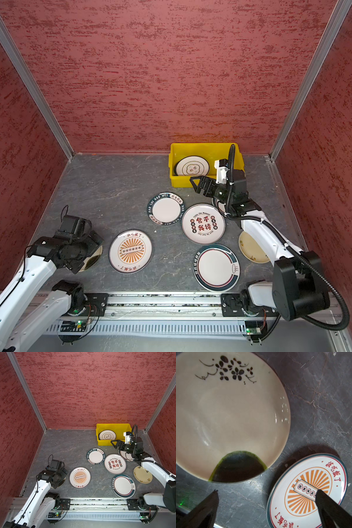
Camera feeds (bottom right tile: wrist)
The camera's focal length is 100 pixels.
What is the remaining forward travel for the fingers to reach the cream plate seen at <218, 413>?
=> 6.6 centimetres.
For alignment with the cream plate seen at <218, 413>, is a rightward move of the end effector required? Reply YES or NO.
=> NO.
